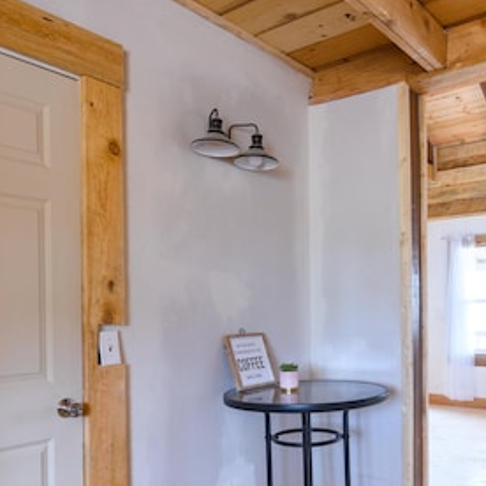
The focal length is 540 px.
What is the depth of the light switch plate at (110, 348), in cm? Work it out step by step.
Opposite edges: (108, 325), (111, 365)
Real size ≈ 14.2 cm
Apparent size = √((111 - 108)² + (365 - 325)²) = 40 px
Depth = focal length × real size / apparent size = 540 × 14.2 / 40 = 191.7 cm
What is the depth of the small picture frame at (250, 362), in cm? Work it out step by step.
Opposite edges: (244, 332), (256, 389)
Real size ≈ 26.5 cm
Apparent size = √((256 - 244)² + (389 - 332)²) = 58 px
Depth = focal length × real size / apparent size = 540 × 26.5 / 58 = 246.7 cm
